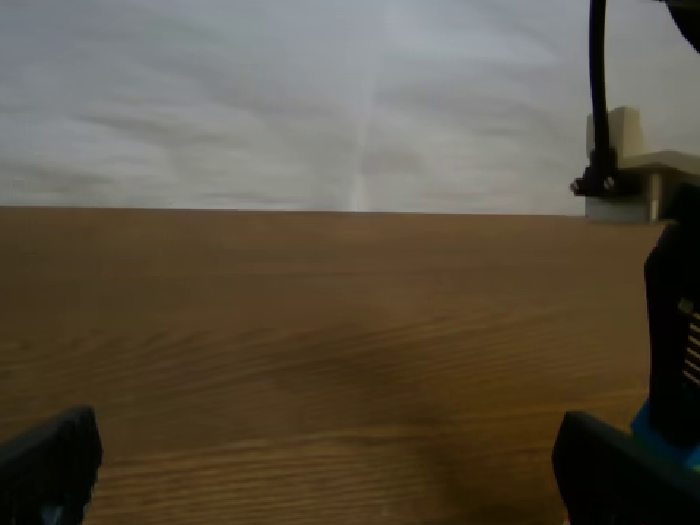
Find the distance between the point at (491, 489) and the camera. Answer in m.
0.314 m.
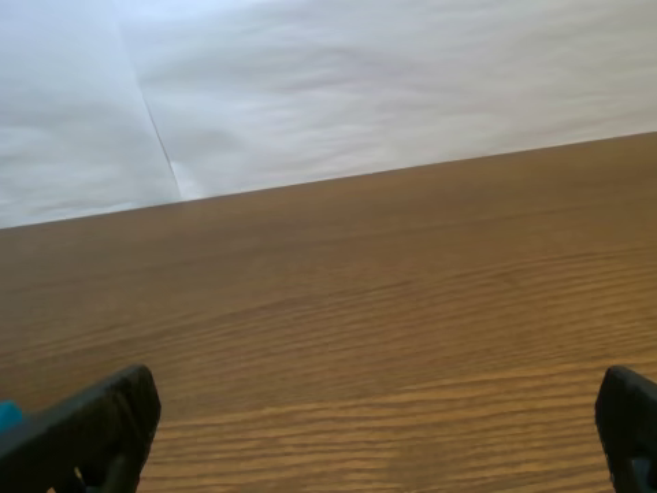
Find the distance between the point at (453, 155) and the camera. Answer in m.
0.629 m.
